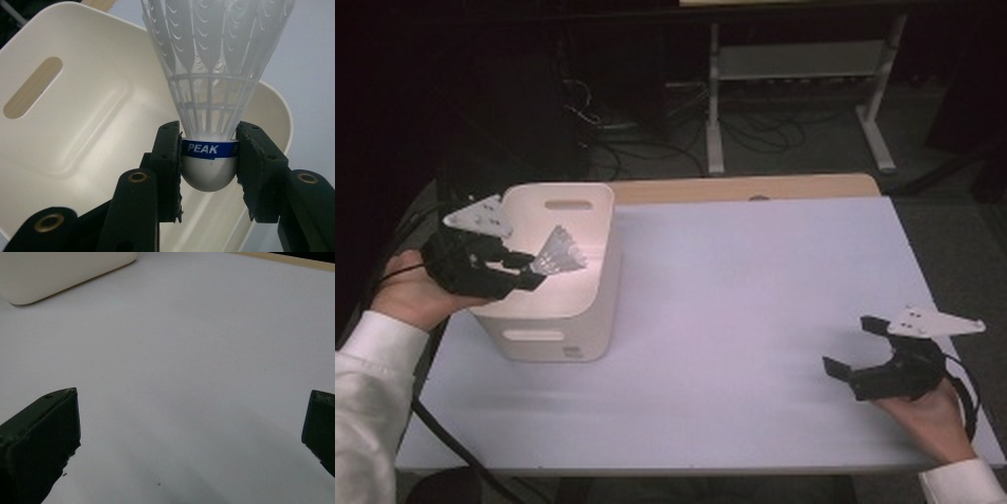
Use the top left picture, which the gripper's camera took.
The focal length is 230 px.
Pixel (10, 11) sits 145.0 cm from the camera.
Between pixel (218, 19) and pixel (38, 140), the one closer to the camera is pixel (218, 19).
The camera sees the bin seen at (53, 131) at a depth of 31.1 cm.
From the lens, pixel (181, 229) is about 27.7 cm away.
